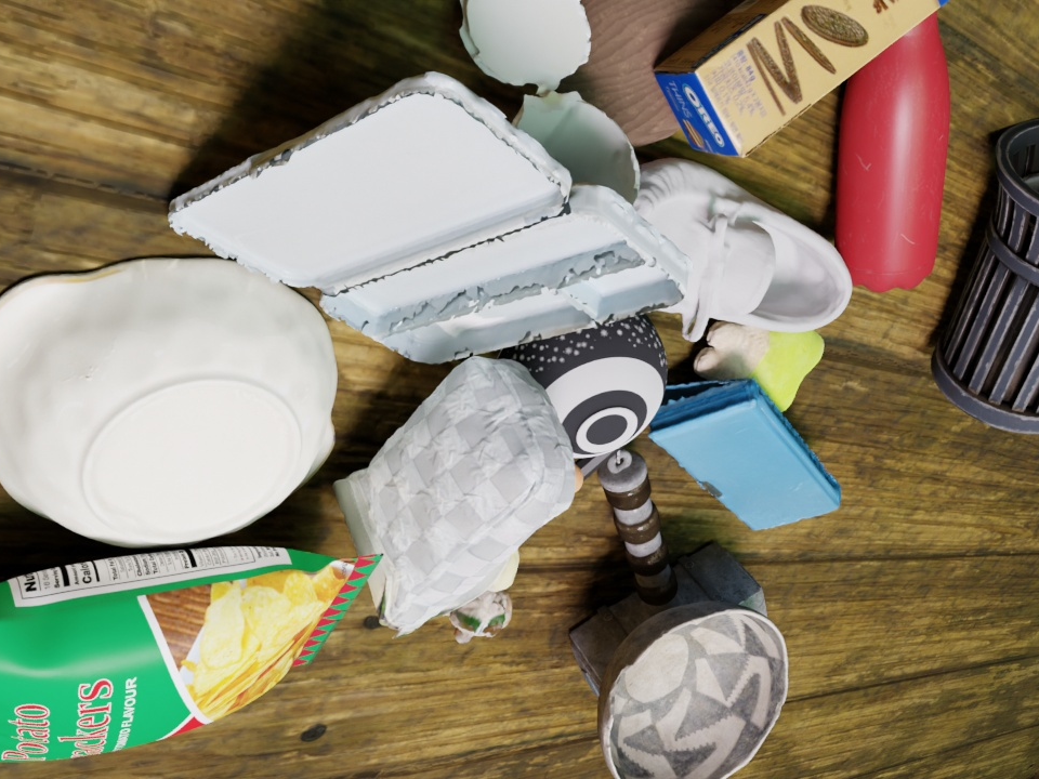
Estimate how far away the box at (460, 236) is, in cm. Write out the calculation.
Edge pixels: (171, 203), (687, 282)
Real size: about 25.8 cm
Apparent size = sqrt((687 - 171)^2 + (282 - 203)^2) = 522 px
Focal length: about 990 px
Distance = focal length * real size / apparent size = 990 * 25.8 / 522 = 48.9 cm
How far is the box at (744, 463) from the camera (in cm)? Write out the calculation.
Edge pixels: (678, 384), (818, 516)
Real size: about 15.9 cm
Apparent size = sqrt((818 - 678)^2 + (516 - 384)^2) = 192 px
Distance = focal length * real size / apparent size = 990 * 15.9 / 192 = 82.0 cm
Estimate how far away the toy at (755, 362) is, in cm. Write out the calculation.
Edge pixels: (709, 328), (811, 371)
Real size: about 8.7 cm
Apparent size = sqrt((811 - 709)^2 + (371 - 328)^2) = 111 px
Distance = focal length * real size / apparent size = 990 * 8.7 / 111 = 77.6 cm
